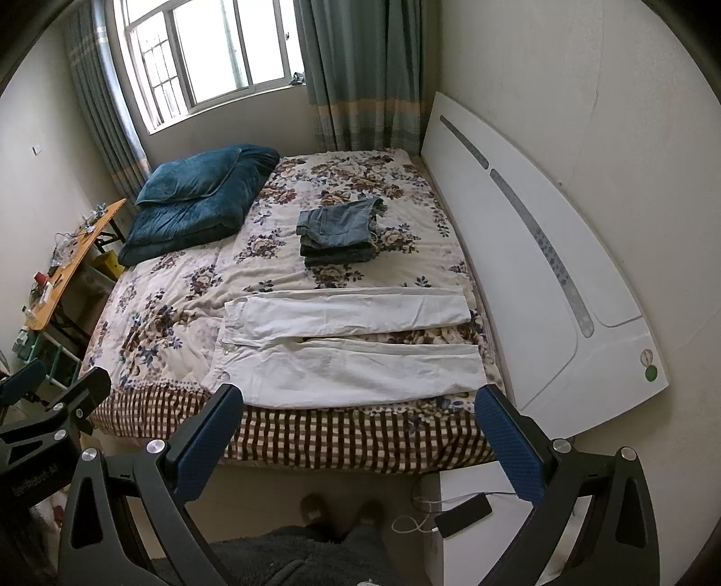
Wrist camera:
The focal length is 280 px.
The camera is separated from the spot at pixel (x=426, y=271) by 95.6 centimetres.
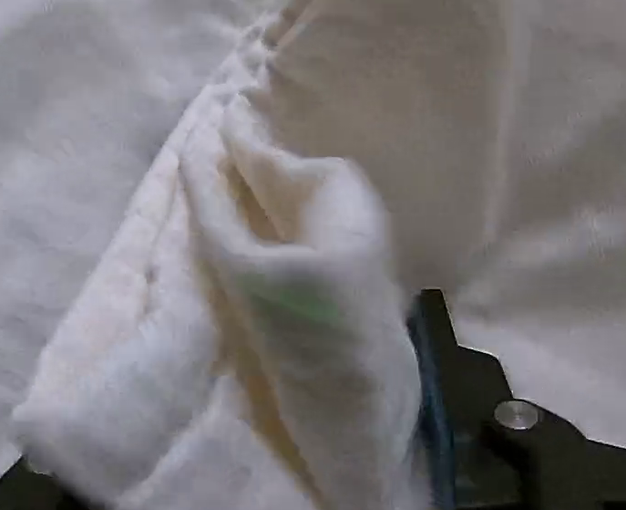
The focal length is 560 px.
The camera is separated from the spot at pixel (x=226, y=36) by 13.2 centimetres.
